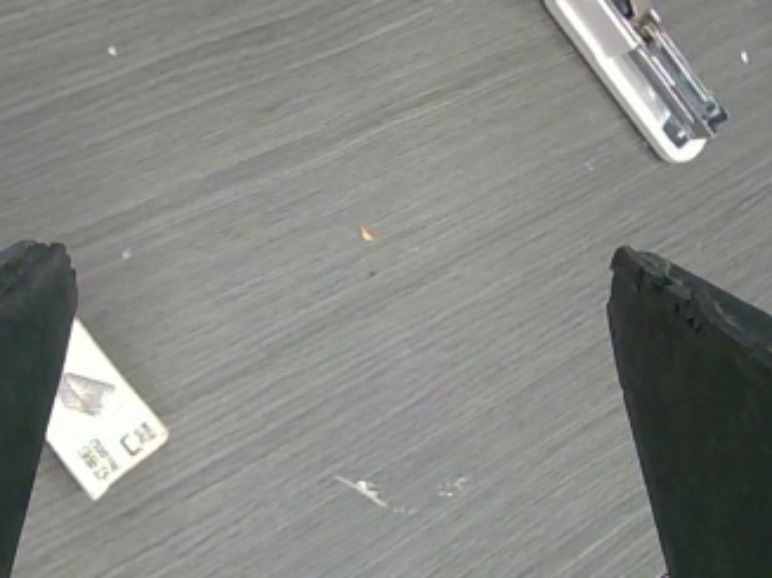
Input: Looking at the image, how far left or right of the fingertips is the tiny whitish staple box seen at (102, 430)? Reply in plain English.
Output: Taken left-right from the claw, the tiny whitish staple box seen at (102, 430) is located 7.9 centimetres to the left.
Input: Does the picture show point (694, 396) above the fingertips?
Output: No.
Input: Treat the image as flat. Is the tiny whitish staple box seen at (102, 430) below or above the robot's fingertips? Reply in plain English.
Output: The tiny whitish staple box seen at (102, 430) appears below the robot's fingertips in the image.
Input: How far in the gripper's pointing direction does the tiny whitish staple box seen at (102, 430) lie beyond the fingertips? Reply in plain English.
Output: For the fingertips to be even with the tiny whitish staple box seen at (102, 430), the arm must advance 4.1 centimetres.
